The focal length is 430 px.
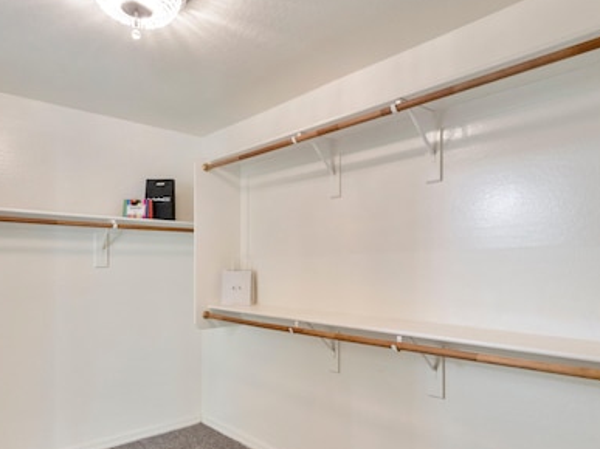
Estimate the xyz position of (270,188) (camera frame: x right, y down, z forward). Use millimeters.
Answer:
(-187, -232, 2905)

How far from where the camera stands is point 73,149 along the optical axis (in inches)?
120

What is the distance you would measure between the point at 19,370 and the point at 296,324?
1828mm

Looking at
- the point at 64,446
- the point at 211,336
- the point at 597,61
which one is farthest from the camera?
the point at 211,336

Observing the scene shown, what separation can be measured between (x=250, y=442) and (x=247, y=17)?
8.56 ft

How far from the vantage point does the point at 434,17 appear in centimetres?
187

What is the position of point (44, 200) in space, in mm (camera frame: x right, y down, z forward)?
(-1644, -142, 2910)

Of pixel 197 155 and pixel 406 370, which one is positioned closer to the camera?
pixel 406 370

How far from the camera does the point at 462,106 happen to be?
6.17 ft

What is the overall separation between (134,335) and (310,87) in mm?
2142

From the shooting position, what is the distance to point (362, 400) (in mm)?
2219

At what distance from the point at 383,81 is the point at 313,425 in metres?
1.98

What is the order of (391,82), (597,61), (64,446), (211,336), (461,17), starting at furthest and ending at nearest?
(211,336) > (64,446) > (391,82) > (461,17) > (597,61)

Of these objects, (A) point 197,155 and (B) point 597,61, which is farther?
(A) point 197,155

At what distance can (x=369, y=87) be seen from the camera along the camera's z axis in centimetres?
233

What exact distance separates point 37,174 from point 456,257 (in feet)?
8.65

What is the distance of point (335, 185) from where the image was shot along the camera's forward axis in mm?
2445

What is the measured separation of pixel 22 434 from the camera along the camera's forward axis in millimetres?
2706

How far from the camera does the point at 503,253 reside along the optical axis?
172cm

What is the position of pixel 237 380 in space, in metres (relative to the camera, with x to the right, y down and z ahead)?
(-0.45, 1.15, 3.10)

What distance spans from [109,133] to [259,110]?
1105 mm

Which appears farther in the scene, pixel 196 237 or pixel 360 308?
pixel 196 237

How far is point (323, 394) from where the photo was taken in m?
2.44
